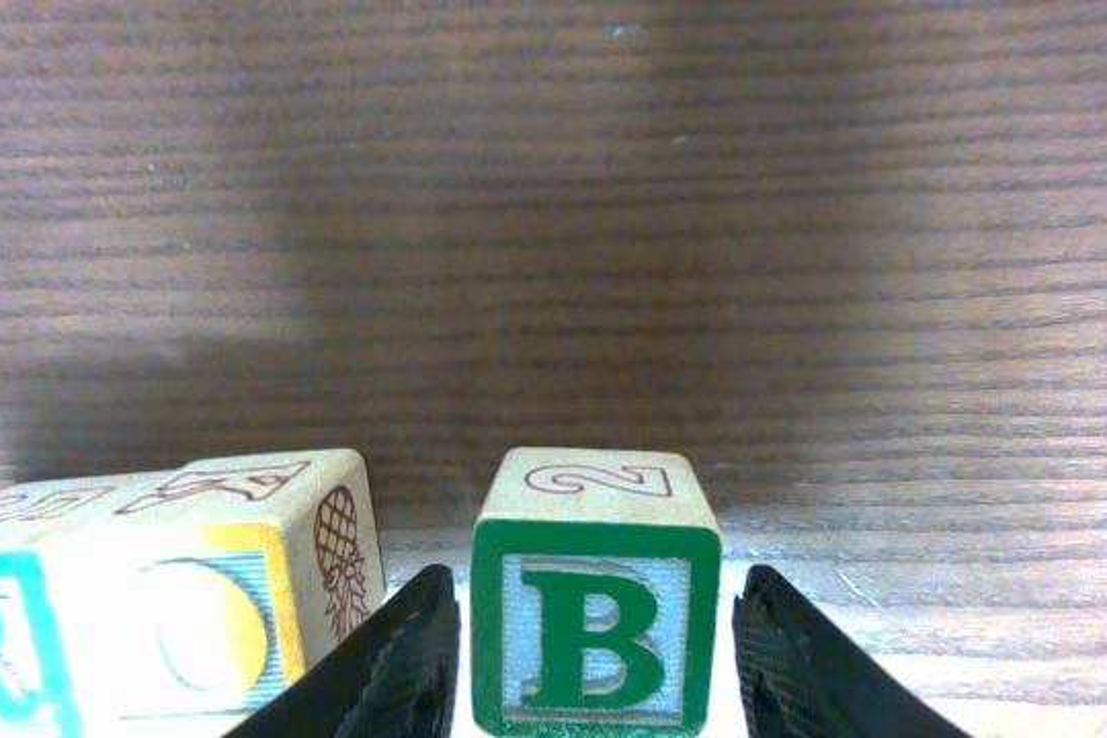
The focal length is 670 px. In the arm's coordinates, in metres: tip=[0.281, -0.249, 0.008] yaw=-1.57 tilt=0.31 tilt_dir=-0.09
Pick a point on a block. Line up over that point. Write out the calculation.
Block: pixel (597, 550)
Where the gripper would land: (584, 605)
Offset right in the picture ~ 0.002 m
Offset up in the picture ~ 0.014 m
Picture right, in the arm's axes = (cos(yaw), sin(yaw)) = (cos(-1.57), sin(-1.57)) = (0.001, -1.000)
Picture up, in the arm's axes = (-sin(yaw), cos(yaw)) = (1.000, 0.001)
Move = offset right * picture right + offset up * picture up = 0.002 * (0.001, -1.000) + 0.014 * (1.000, 0.001) = (0.014, -0.002) m
Goal = tip + move = (0.281, -0.249) + (0.014, -0.002) = (0.295, -0.251) m
Length of the move = sqrt(0.014**2 + (-0.002)**2) = 0.014 m
Lined up to begin with (within 0.02 m)? 0.014 < 0.02, so yes
